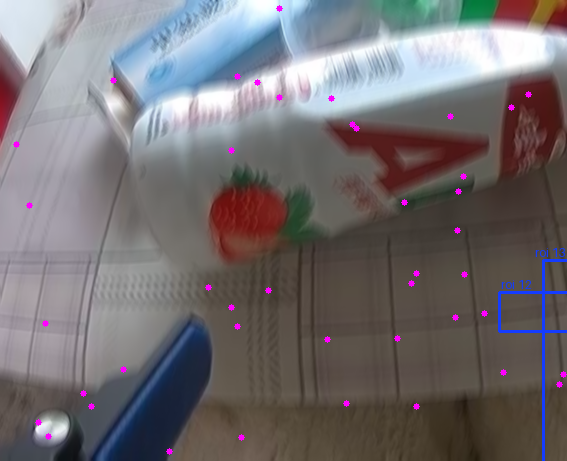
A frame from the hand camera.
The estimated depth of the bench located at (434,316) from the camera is 17.1 cm.
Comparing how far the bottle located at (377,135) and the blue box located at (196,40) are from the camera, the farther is the blue box.
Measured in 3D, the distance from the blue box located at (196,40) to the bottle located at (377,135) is 13.6 cm.
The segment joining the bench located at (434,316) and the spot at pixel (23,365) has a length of 18.4 cm.
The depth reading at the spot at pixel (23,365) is 20.9 cm.
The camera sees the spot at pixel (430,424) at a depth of 20.3 cm.
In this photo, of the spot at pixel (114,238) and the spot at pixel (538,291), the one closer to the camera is the spot at pixel (538,291).
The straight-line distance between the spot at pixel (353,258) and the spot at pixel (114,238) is 11.1 cm.
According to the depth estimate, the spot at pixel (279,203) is 16.4 cm from the camera.
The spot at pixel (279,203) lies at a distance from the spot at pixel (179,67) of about 11.4 cm.
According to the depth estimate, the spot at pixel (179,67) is 23.8 cm from the camera.
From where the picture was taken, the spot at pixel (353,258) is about 19.1 cm away.
